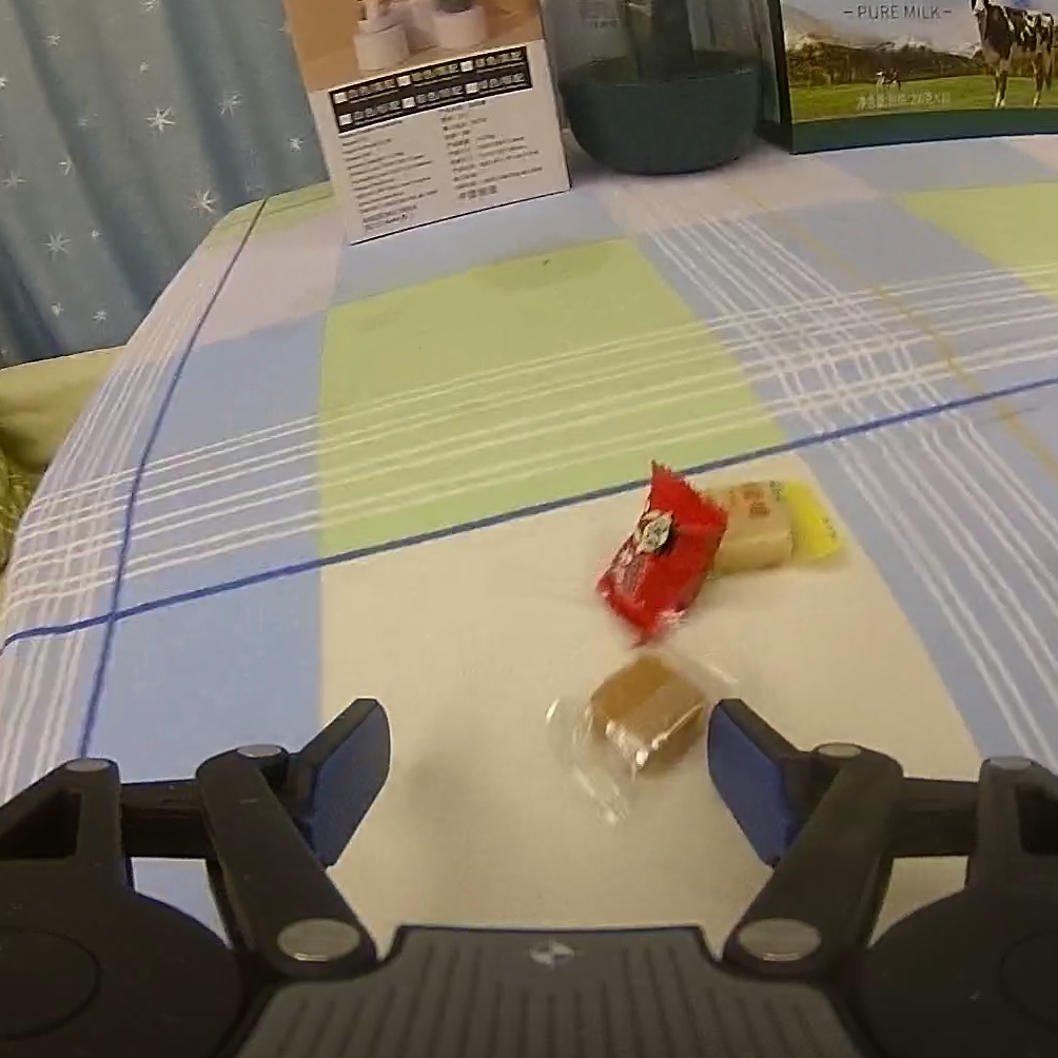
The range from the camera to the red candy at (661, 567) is 18.7 cm.
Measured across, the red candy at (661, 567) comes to 2.1 cm.
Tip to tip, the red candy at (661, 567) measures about 3.6 cm.
